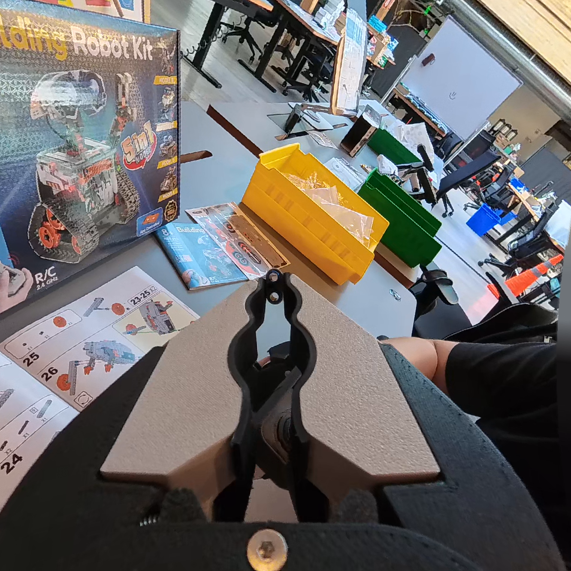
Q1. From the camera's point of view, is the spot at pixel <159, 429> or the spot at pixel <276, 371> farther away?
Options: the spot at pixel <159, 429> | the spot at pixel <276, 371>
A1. the spot at pixel <276, 371>

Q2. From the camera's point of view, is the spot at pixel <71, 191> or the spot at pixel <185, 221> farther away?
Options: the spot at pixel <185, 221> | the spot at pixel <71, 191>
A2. the spot at pixel <185, 221>

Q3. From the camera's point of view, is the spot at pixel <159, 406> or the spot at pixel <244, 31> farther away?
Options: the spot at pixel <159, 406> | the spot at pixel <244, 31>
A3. the spot at pixel <244, 31>

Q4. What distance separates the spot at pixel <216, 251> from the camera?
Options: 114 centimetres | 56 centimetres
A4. 56 centimetres

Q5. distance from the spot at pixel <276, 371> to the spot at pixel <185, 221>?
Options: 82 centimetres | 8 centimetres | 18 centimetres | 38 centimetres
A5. 38 centimetres

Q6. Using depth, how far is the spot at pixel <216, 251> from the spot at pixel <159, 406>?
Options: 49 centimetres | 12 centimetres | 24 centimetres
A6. 49 centimetres

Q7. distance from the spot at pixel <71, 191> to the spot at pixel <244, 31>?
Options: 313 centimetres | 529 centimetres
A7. 529 centimetres

